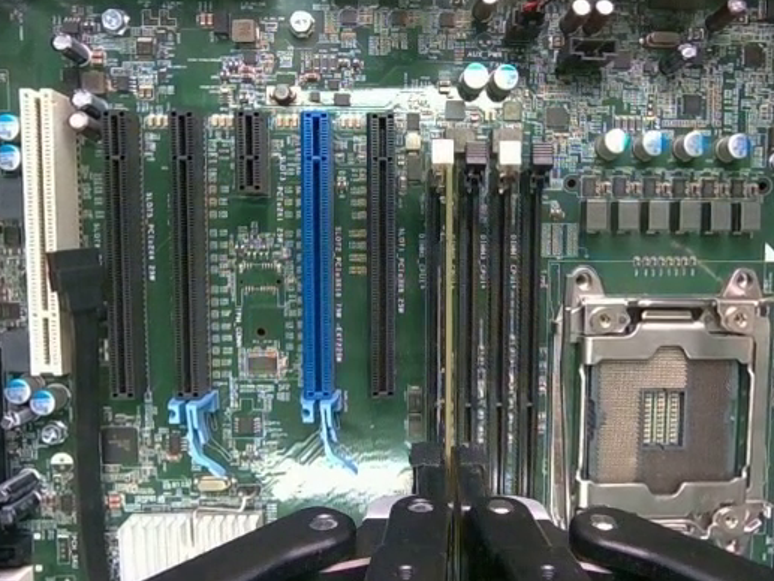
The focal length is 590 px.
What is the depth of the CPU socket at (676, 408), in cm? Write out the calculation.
True size ≈ 6.7 cm
Opposite edges: (580, 407), (767, 410)
Apparent size = √((767 − 580)² + (410 − 407)²) = 187 px
Distance from the camera = focal length × true size / apparent size = 590 × 6.7 / 187 = 21.1 cm
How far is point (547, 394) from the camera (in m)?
0.20
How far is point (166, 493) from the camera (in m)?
0.20
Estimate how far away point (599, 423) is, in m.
0.20
